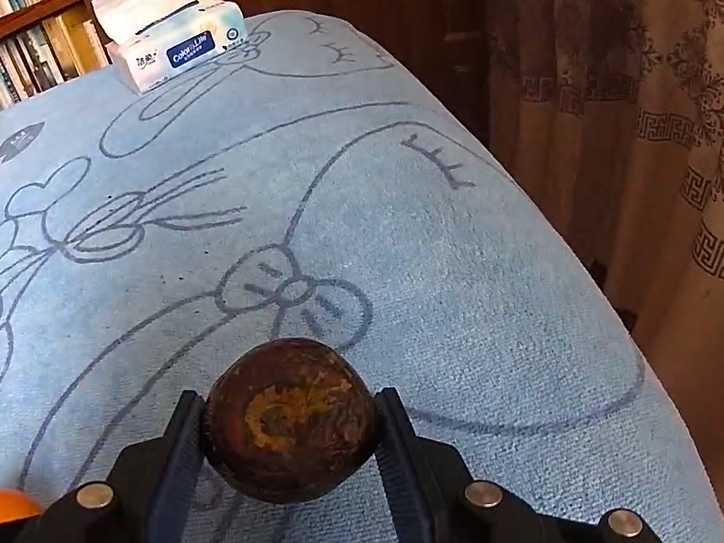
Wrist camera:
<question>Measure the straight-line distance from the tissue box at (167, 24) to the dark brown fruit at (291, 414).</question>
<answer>42.9 cm.</answer>
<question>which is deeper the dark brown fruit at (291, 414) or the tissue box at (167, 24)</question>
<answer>The tissue box.</answer>
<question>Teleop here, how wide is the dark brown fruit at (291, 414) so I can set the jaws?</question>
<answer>3.9 cm.</answer>
